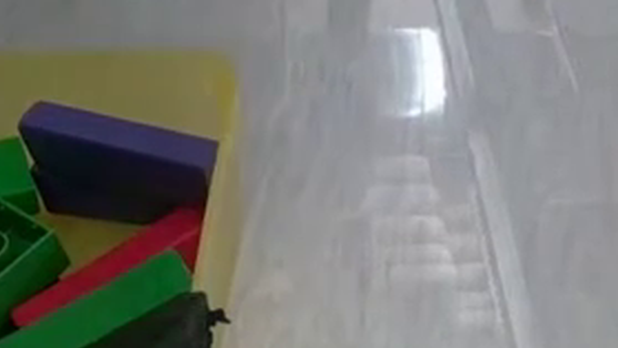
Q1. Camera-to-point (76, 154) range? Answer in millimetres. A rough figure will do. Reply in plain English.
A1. The range from the camera to point (76, 154) is 268 mm.

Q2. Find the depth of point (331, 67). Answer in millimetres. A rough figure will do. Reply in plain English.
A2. From the lens, point (331, 67) is about 375 mm away.

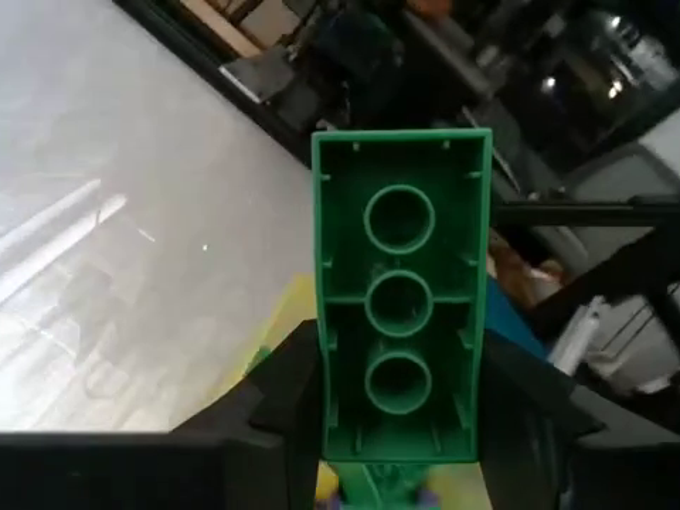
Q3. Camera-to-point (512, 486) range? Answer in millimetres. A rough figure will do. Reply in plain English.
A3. The range from the camera to point (512, 486) is 75 mm.

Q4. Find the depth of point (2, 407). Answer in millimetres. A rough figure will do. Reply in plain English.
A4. From the lens, point (2, 407) is about 182 mm away.

